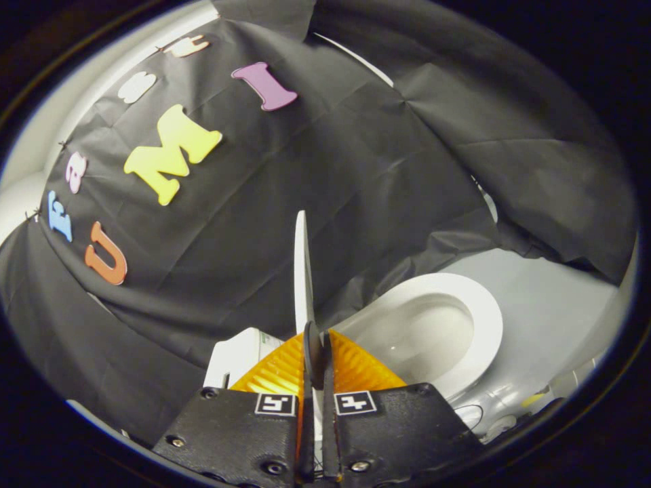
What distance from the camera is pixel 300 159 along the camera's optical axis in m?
0.816

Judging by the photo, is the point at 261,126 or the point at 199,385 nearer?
the point at 261,126

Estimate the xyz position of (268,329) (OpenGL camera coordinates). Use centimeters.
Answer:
(-31.6, -55.4, -111.5)

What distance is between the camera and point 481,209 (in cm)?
83.3

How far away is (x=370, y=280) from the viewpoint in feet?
3.763

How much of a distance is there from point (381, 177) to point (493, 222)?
60.4 centimetres

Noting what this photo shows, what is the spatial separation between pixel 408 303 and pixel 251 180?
2.403ft

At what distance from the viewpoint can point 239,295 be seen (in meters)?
0.987

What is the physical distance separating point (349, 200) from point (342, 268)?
376mm

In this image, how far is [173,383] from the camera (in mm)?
814

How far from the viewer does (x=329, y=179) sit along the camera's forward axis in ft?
2.897

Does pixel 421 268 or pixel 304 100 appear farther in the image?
pixel 421 268

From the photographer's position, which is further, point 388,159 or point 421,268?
point 421,268

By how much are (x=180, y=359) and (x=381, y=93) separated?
6.497 ft

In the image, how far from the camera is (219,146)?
0.692m

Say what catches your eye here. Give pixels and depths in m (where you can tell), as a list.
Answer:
- white toilet lid [302, 271]
- white cistern block [241, 356]: 0.434 m
- black booth cloth [352, 170]: 0.891 m

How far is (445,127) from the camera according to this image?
0.584 m

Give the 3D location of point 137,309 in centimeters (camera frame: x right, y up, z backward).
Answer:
(-105.8, -42.3, -82.9)
